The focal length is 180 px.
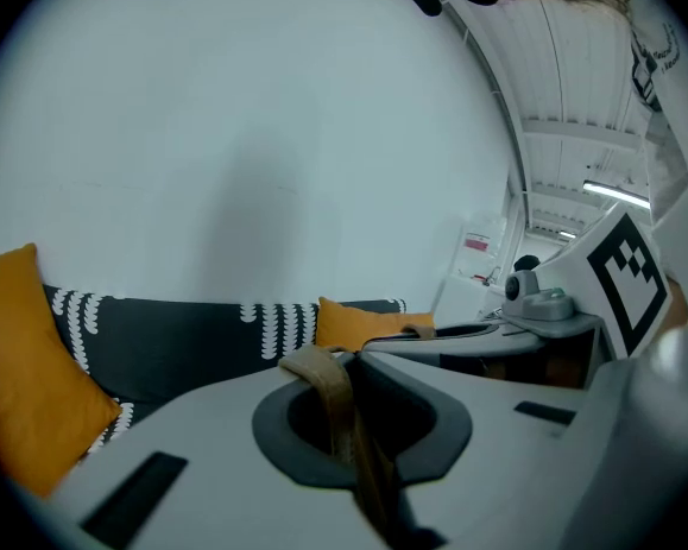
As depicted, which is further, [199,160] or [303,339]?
[303,339]

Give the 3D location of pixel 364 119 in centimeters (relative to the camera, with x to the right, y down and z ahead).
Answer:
(7.1, -60.2, 55.5)

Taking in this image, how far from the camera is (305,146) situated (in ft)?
1.634

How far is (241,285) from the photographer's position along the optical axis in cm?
54.7

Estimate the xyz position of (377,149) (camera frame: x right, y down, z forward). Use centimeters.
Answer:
(13.2, -51.7, 63.3)

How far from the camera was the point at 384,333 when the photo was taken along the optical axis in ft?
2.143

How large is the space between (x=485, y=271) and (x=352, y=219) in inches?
43.05

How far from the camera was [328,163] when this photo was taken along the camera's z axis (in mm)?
558

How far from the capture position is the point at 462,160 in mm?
996

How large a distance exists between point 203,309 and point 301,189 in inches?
18.99

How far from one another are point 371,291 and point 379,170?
1.853 feet

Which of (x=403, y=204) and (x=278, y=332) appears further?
(x=403, y=204)

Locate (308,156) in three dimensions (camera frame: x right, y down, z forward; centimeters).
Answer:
(-12.0, -38.5, 51.4)

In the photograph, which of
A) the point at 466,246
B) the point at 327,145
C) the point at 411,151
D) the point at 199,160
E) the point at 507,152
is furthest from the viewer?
the point at 507,152

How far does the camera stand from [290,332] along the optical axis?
1.975 feet

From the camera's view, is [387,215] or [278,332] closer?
[278,332]

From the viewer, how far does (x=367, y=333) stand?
630 mm

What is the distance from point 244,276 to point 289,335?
249 mm

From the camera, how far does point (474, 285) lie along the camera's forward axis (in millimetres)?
1101

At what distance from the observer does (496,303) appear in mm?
1686

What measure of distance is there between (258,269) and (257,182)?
270 mm

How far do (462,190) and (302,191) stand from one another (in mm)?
1218

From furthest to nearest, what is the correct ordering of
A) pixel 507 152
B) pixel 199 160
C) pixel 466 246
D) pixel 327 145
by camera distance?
pixel 507 152
pixel 466 246
pixel 327 145
pixel 199 160
